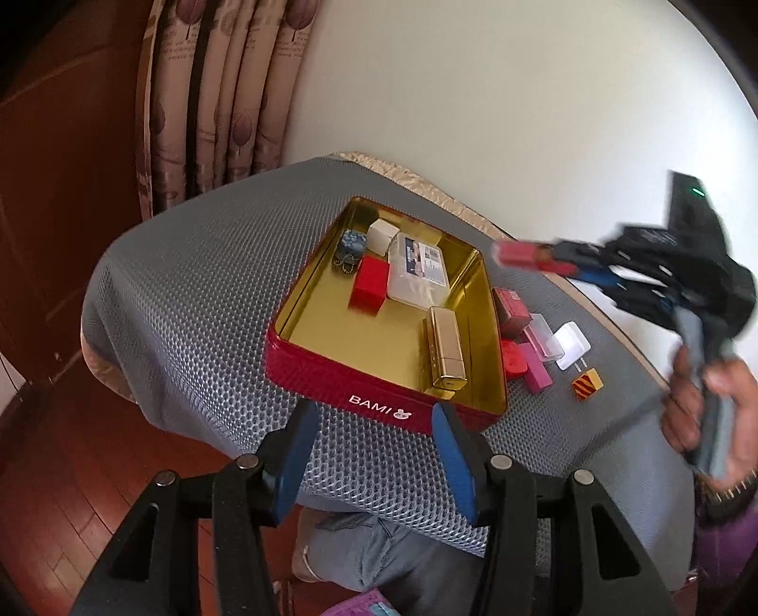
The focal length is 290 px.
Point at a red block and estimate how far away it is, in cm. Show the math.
Pixel: (370, 286)
Endpoints: (354, 281), (386, 289)
Span in the image = √((386 − 354)² + (289 − 281)²) = 33 px
Actual span ≈ 3.2 cm
Depth = focal length × actual span / span in the image = 290 × 3.2 / 33 = 28.1 cm
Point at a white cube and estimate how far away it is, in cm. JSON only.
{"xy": [383, 234], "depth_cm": 32.1}
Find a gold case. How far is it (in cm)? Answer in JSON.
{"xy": [446, 346], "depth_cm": 25.6}
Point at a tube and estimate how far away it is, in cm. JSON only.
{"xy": [518, 254], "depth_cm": 20.7}
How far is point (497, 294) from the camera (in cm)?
30.5
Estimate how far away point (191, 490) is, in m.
0.06
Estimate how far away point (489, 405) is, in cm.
21.2
